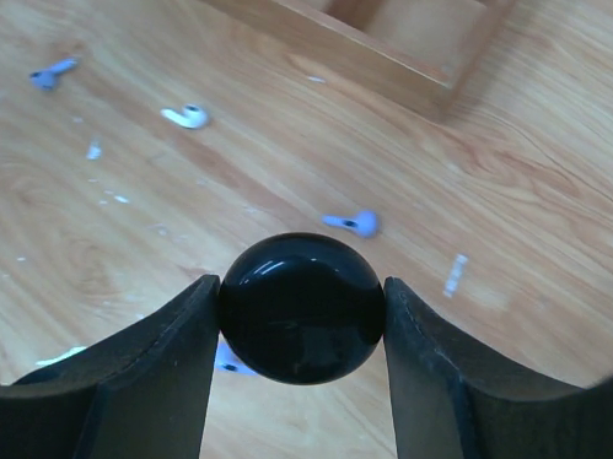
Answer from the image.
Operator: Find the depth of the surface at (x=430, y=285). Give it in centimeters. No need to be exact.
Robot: 28 centimeters
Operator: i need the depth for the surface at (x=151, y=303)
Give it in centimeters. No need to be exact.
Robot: 30 centimeters
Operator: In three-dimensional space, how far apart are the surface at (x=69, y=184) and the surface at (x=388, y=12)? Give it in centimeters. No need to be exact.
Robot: 25 centimeters
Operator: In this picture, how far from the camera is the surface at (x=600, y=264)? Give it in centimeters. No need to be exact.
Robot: 27 centimeters
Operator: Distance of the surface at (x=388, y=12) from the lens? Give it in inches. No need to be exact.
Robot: 12 inches
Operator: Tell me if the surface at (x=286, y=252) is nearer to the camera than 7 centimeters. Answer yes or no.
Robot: no
